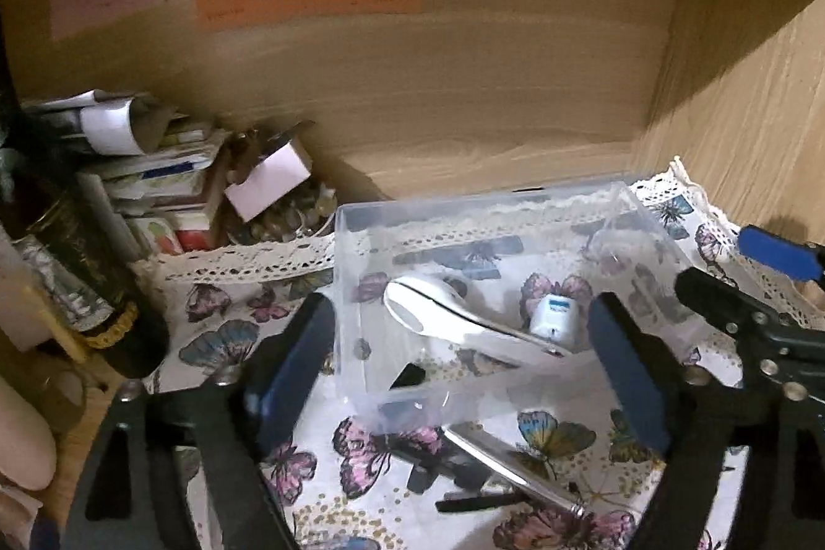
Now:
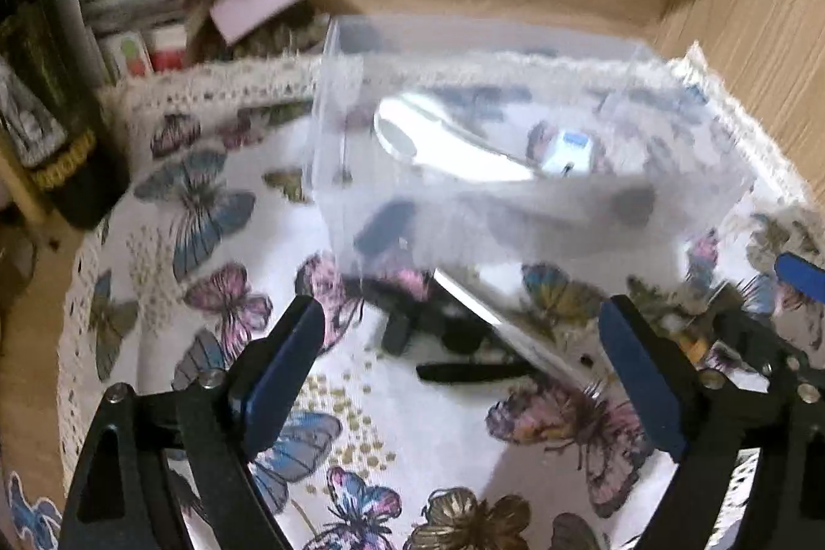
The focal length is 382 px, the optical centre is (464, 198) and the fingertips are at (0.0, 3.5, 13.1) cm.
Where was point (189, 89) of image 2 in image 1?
[216, 265]
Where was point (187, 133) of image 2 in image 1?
[219, 303]
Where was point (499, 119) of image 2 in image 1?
[495, 276]
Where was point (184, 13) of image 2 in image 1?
[202, 201]
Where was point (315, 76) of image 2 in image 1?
[328, 253]
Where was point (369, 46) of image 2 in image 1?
[373, 223]
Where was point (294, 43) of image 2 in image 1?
[306, 222]
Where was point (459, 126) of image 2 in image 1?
[457, 304]
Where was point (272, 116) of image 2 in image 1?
[293, 285]
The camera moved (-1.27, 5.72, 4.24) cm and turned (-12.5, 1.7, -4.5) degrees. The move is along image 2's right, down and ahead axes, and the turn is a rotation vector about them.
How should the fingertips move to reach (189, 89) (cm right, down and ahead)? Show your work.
In image 1: (216, 265)
Lens distortion: too large to triangulate
Estimated depth ≈ 20.6 cm
Right of the camera ≈ -19.1 cm
Down from the camera ≈ -7.5 cm
Offset = (right, down, depth) - fingertips = (-19.1, -7.5, 20.6) - (0.0, 3.5, 13.1) = (-19.1, -11.0, 7.5) cm
If I closed now, would that point be between the fingertips? no
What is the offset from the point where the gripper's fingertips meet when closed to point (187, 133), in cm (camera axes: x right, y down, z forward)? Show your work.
In image 1: (219, 303)
Lens distortion: too large to triangulate
Estimated depth ≈ 21.0 cm
Right of the camera ≈ -19.2 cm
Down from the camera ≈ -4.5 cm
Offset = (right, down, depth) - fingertips = (-19.2, -4.5, 21.0) - (0.0, 3.5, 13.1) = (-19.2, -8.0, 7.9) cm
If I closed now, would that point be between the fingertips? no
